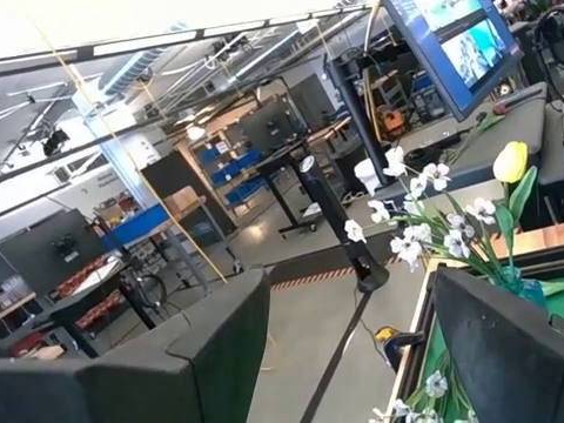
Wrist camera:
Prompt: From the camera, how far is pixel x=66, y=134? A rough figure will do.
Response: 5.00 m

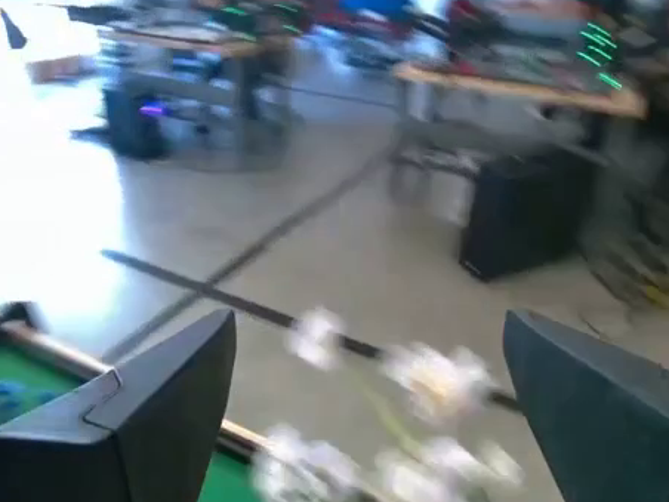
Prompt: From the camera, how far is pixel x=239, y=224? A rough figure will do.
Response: 2.76 m

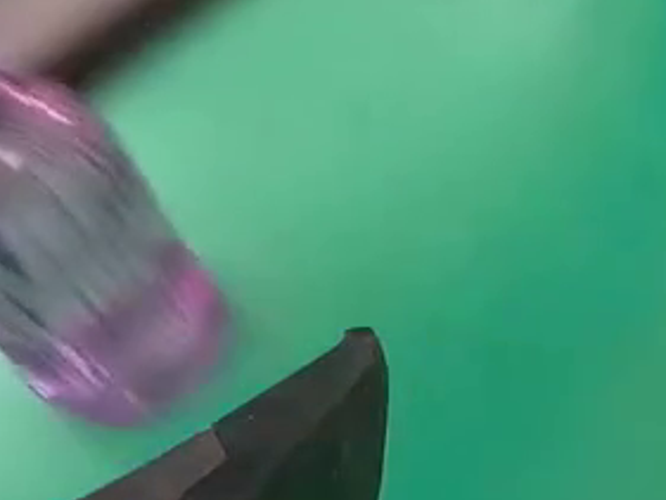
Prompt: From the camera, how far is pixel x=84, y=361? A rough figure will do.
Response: 0.24 m

